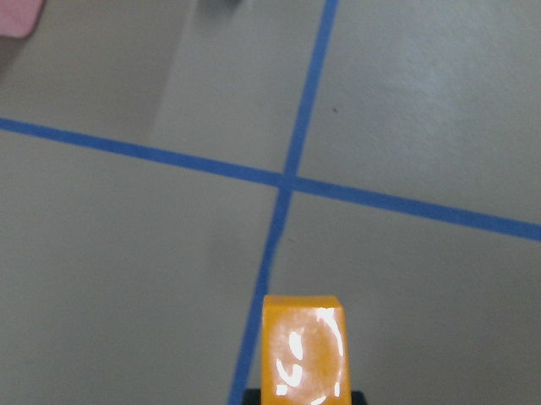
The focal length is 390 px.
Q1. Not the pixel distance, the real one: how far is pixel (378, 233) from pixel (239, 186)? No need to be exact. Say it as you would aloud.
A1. Four inches

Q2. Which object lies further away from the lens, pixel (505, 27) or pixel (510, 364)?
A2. Pixel (505, 27)

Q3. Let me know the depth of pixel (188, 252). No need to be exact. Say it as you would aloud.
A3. Eleven inches

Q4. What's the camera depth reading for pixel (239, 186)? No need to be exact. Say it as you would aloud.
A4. Eleven inches

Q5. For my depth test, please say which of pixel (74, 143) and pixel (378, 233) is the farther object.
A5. Pixel (74, 143)

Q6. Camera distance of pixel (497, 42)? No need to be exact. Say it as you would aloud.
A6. Ten inches

